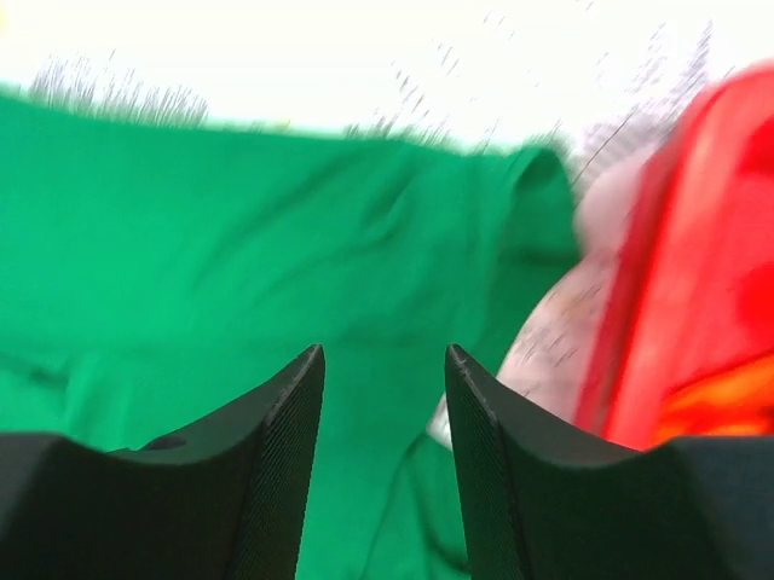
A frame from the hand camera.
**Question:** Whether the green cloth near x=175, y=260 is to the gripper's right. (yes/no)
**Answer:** No.

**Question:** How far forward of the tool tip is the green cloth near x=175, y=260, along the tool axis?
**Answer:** 2.8 in.

